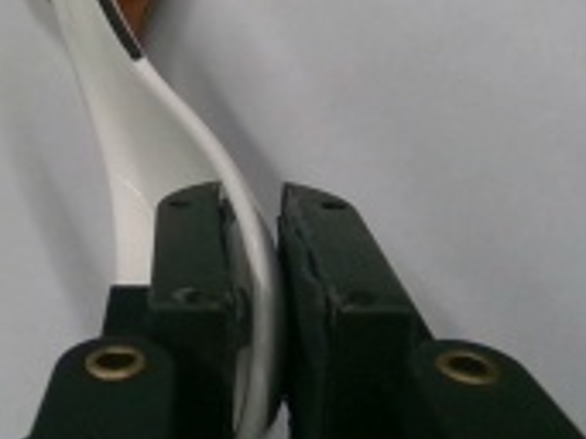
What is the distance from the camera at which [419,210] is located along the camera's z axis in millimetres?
161

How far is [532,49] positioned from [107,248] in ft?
0.353

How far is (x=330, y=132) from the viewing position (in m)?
0.171

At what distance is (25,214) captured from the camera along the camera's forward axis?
6.38 inches

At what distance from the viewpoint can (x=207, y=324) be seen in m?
0.074

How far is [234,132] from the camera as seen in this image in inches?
6.77

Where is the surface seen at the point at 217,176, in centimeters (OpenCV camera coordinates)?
(-1.1, -0.6, 10.5)

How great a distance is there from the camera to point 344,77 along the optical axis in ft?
0.586

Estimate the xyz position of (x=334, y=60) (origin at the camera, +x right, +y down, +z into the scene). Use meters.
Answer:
(0.009, -0.038, 0.181)

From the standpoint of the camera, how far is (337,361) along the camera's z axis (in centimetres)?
7.6

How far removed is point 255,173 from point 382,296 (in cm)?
9.3

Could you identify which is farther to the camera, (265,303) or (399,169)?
(399,169)

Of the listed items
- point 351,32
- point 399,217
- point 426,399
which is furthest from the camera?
point 351,32

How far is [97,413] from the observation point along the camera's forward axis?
6.1 centimetres

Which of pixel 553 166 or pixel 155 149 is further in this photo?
pixel 553 166

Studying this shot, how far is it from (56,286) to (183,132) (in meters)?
0.063

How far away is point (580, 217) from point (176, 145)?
0.090m

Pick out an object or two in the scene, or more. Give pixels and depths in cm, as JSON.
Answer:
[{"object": "white spoon", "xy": [125, 87], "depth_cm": 12.0}]
